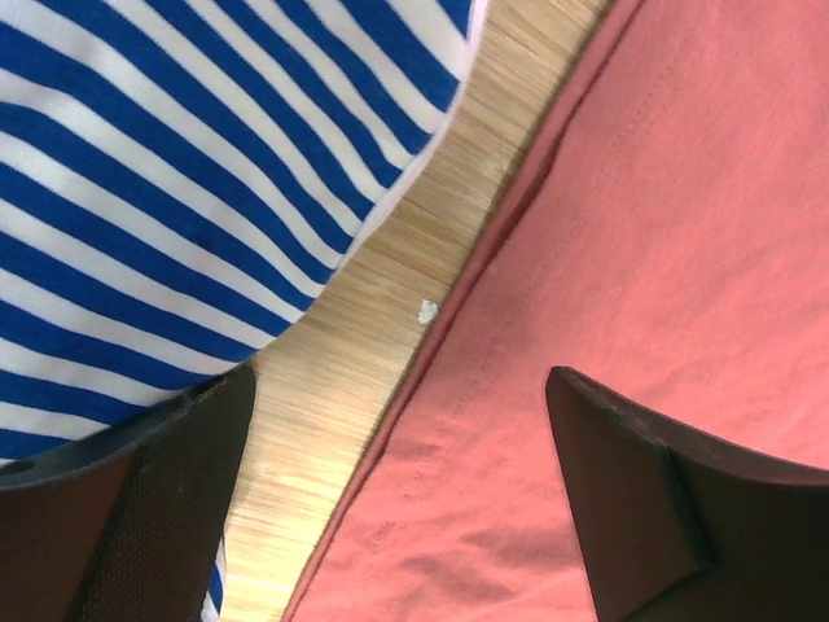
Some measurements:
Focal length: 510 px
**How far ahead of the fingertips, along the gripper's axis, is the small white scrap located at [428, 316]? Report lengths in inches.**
about 0.7 in

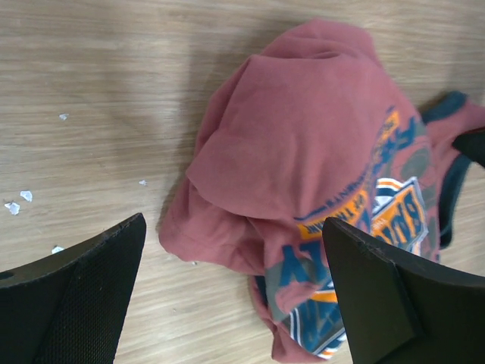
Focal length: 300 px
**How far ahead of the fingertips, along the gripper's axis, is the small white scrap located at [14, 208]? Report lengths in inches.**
about 0.7 in

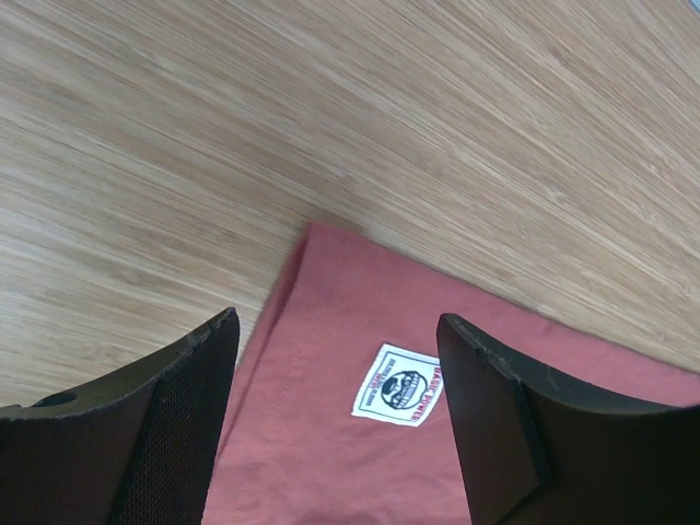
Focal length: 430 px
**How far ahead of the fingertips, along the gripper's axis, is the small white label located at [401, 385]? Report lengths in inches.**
about 0.3 in

